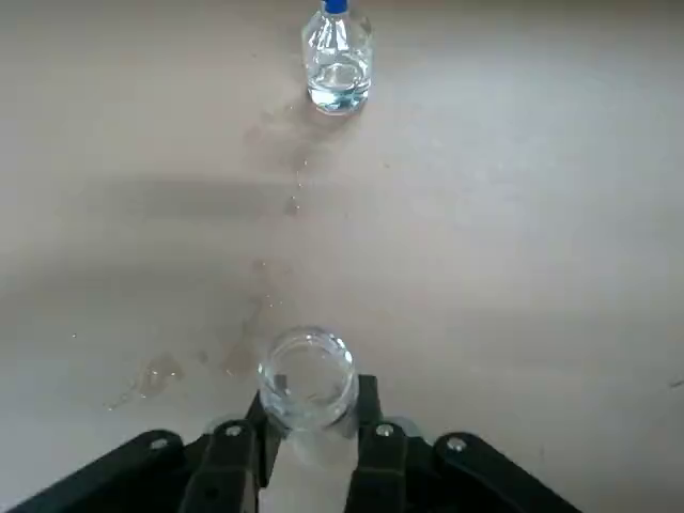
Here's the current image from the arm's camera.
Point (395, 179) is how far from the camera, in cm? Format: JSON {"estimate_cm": 34.3}
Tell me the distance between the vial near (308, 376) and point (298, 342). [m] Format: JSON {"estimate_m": 0.011}
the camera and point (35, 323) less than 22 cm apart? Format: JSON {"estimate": false}
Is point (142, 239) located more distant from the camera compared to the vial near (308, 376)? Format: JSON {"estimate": true}
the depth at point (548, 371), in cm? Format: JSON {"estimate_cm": 27.8}
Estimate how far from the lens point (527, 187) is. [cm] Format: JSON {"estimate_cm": 33.5}
